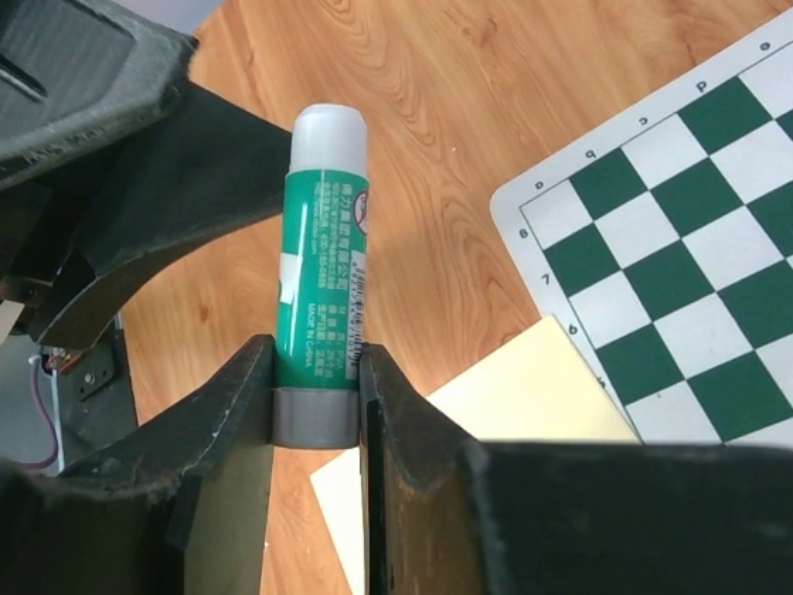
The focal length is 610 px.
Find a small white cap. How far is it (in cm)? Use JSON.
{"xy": [329, 145], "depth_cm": 13.5}
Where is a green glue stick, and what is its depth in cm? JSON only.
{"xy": [324, 206], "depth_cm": 13.2}
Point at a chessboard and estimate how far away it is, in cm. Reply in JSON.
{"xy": [725, 231], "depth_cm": 34.6}
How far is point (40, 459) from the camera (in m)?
0.67
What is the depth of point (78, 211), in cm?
19.5
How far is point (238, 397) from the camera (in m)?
0.10
